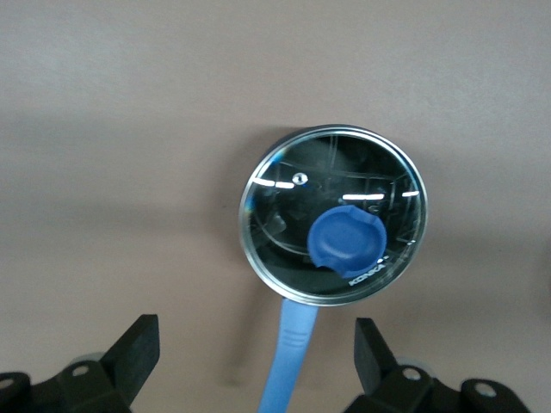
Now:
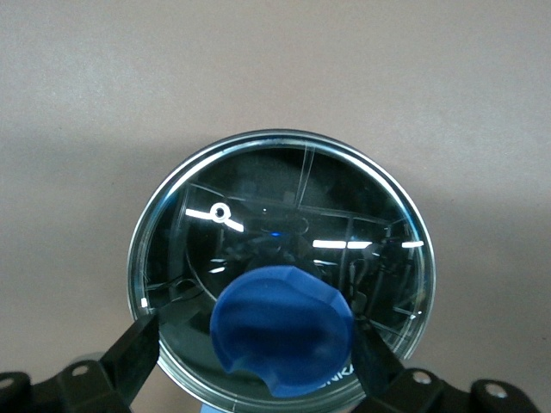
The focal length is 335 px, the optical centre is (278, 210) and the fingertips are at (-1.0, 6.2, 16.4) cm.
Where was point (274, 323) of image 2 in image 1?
[343, 237]
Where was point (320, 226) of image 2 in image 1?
[347, 185]
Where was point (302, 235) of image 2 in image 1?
[335, 192]
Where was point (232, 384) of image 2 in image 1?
[305, 286]
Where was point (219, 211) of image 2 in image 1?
[299, 177]
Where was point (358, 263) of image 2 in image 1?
[373, 208]
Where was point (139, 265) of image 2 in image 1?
[249, 215]
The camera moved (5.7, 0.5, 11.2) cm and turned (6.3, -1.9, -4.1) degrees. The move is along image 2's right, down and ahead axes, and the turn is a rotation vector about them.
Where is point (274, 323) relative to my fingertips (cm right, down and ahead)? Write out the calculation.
Match in image 1: (343, 237)
Lens distortion: small
Corrected for the turn = (343, 237) rotated by (-6.3, 1.9, 4.1) degrees = (352, 280)
Parallax in x = 352 − 274 = 78 px
Pixels from centre = 352 − 278 = 74 px
Depth = (focal length × move right − pixels from centre × move ahead) ÷ parallax = (335 × 5.7 − 74 × 11.2) ÷ 78 = (1909.5 − 828.8) ÷ 78 = 1080.7 ÷ 78 = 13.9 cm
Right of the camera = (x − centre x) × depth ÷ focal length = (274 − 278) × 13.9 ÷ 335 = -0.2 cm
Down from the camera = (y − centre y) × depth ÷ focal length = (323 − 210) × 13.9 ÷ 335 = 4.7 cm
Offset = (right, down, depth) − fingertips = (-0.2, 4.7, 13.9) − (-1.0, 6.2, 16.4) = (0.8, -1.5, -2.5) cm
Between the fingers? maybe
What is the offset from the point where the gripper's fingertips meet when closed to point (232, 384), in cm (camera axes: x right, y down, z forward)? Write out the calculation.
Match in image 1: (305, 286)
Lens distortion: small
Corrected for the turn = (305, 286) rotated by (-6.3, 1.9, 4.1) degrees = (310, 328)
Parallax in x = 310 − 232 = 78 px
Pixels from centre = 310 − 278 = 32 px
Depth = (focal length × move right − pixels from centre × move ahead) ÷ parallax = (335 × 5.7 − 32 × 11.2) ÷ 78 = (1909.5 − 358.4) ÷ 78 = 1551.1 ÷ 78 = 19.9 cm
Right of the camera = (x − centre x) × depth ÷ focal length = (232 − 278) × 19.9 ÷ 335 = -2.7 cm
Down from the camera = (y − centre y) × depth ÷ focal length = (384 − 210) × 19.9 ÷ 335 = 10.3 cm
Offset = (right, down, depth) − fingertips = (-2.7, 10.3, 19.9) − (-1.0, 6.2, 16.4) = (-1.7, 4.1, 3.5) cm
Between the fingers? no
